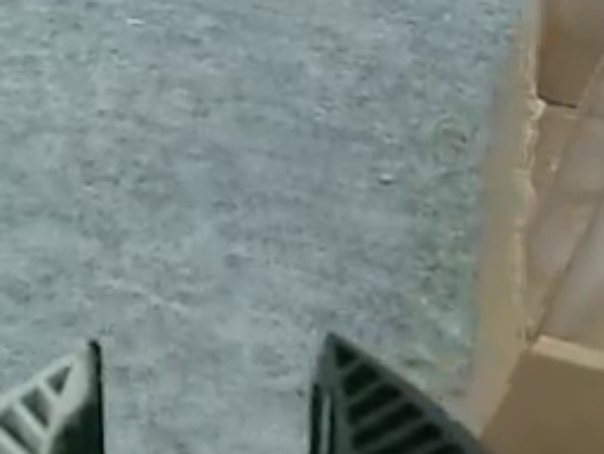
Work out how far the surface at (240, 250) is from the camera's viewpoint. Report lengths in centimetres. 29.2 cm
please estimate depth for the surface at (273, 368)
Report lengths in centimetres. 26.9 cm
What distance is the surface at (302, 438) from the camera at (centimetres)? 25.7 cm
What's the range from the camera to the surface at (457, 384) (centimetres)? 27.5 cm
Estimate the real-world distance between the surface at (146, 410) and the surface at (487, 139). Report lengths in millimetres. 147 mm
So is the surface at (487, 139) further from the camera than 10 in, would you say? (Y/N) Y
